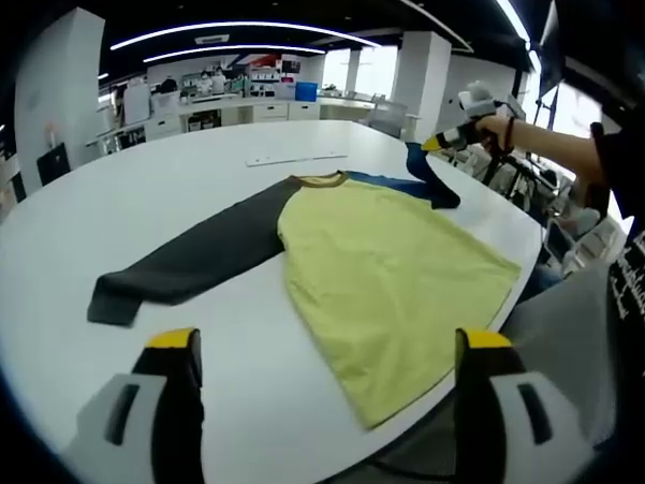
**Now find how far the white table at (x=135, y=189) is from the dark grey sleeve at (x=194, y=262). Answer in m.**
0.371 m

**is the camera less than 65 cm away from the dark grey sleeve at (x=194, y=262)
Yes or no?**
Yes

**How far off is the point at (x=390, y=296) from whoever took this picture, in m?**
0.253 m

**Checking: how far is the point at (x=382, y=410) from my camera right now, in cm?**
14.9 cm

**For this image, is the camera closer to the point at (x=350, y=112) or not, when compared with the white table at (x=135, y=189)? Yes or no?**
No

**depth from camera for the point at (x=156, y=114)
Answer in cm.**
150.2 cm

